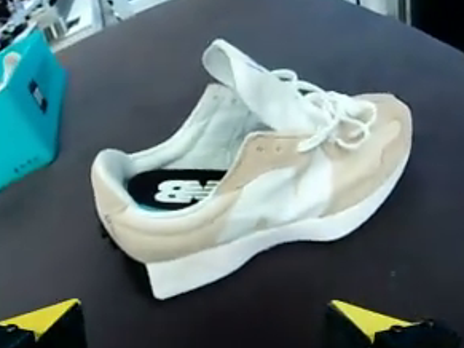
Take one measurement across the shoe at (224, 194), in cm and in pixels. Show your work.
Real size ≈ 19.6 cm
Opposite edges: (147, 271), (329, 92)
Apparent size = sqrt((329 - 147)^2 + (271 - 92)^2) = 255 px
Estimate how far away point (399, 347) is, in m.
0.064
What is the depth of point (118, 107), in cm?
53.0
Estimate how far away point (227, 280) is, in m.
0.268
